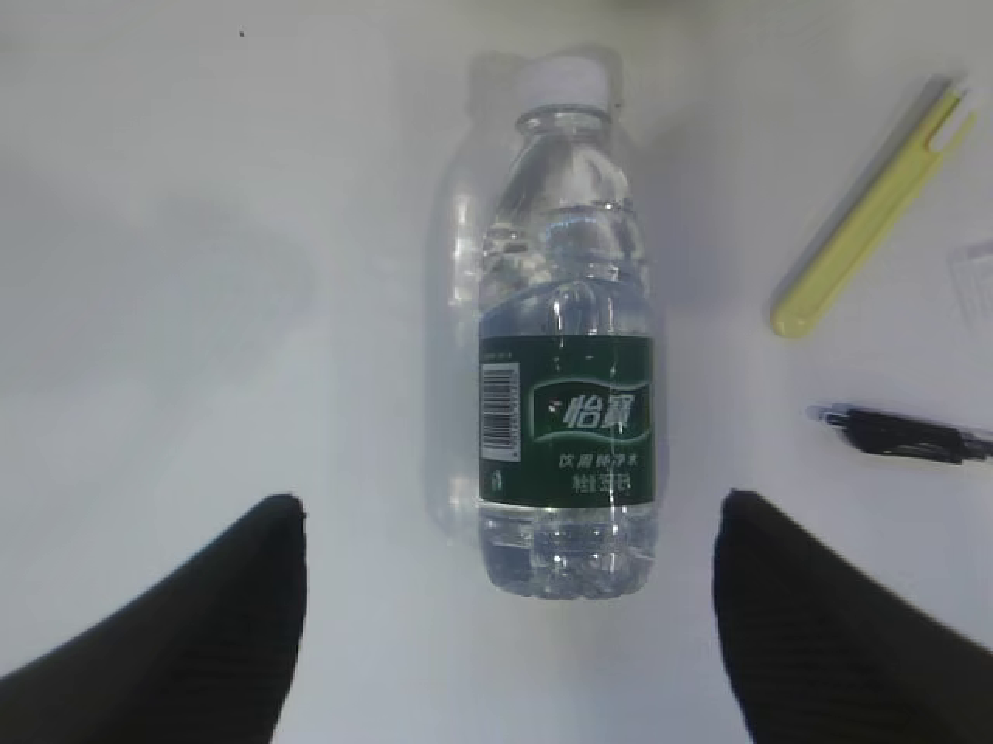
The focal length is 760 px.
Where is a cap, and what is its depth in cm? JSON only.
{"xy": [553, 81], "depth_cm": 25.7}
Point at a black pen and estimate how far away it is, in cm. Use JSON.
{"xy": [874, 433], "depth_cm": 29.8}
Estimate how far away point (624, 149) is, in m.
0.300
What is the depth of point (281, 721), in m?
0.279
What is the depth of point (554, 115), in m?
0.257
